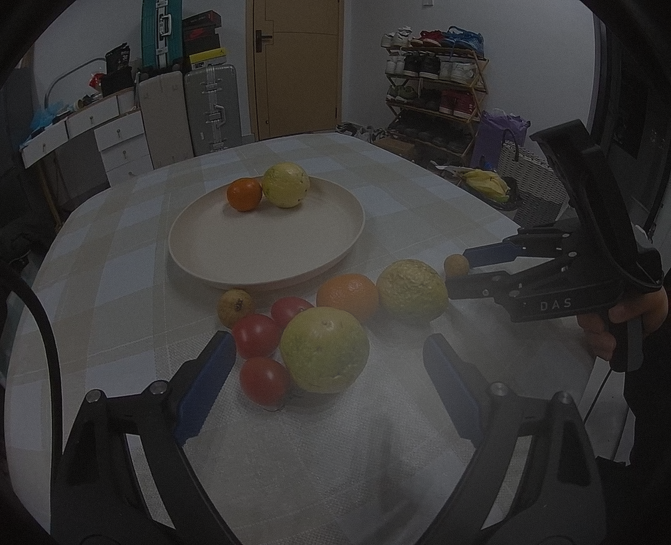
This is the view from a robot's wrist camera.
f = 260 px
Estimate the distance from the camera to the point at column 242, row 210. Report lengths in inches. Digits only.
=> 13.3
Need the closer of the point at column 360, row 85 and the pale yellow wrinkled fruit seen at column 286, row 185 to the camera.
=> pale yellow wrinkled fruit seen at column 286, row 185
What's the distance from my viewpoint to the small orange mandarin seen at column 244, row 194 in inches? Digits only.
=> 12.9
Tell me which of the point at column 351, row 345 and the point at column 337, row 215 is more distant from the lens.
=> point at column 337, row 215
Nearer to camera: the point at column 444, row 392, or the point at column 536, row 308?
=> point at column 444, row 392
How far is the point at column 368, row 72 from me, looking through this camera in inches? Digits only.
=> 98.6
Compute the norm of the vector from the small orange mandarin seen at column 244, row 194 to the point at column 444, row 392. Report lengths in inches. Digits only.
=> 12.7
